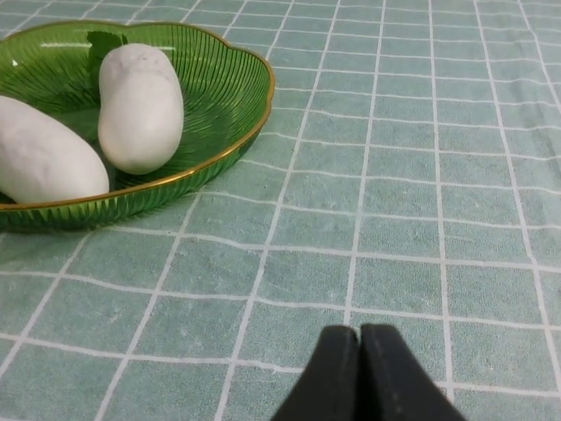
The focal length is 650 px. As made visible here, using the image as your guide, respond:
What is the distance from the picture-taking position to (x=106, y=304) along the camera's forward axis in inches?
12.79

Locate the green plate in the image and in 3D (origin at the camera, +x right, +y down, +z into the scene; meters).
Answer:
[224, 71], at (-0.041, -0.104, 0.490)

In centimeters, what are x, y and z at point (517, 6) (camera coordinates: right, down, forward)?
(24.6, -21.2, 65.6)

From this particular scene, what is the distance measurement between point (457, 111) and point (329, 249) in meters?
0.189

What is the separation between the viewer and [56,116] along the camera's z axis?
474 mm

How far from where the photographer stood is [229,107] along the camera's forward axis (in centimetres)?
47.3

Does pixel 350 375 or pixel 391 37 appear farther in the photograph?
pixel 391 37

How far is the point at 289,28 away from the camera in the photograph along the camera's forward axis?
610 mm

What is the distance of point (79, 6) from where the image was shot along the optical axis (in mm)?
653

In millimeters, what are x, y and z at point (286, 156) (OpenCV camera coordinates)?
(4, -36, 431)

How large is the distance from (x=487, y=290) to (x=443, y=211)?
6.9 centimetres

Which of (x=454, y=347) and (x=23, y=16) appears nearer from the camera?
(x=454, y=347)

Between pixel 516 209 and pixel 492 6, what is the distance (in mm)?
358

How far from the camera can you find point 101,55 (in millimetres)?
489

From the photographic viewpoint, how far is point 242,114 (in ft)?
1.501

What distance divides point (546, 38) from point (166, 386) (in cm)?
48.2

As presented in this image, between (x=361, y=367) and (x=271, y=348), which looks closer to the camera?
(x=361, y=367)

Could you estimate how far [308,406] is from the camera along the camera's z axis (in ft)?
0.283
